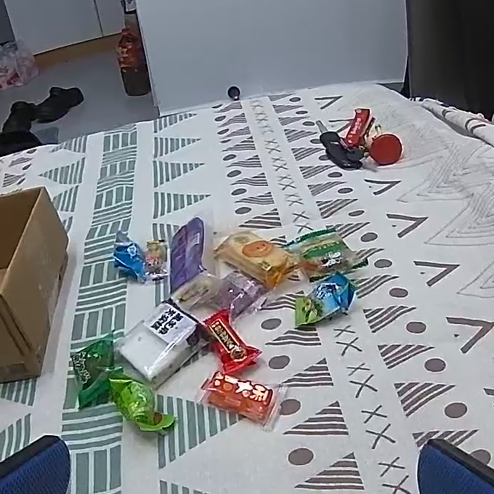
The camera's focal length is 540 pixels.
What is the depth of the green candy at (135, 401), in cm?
44.2
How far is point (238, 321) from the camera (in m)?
0.509
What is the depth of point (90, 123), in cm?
204.8
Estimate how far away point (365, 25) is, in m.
1.678
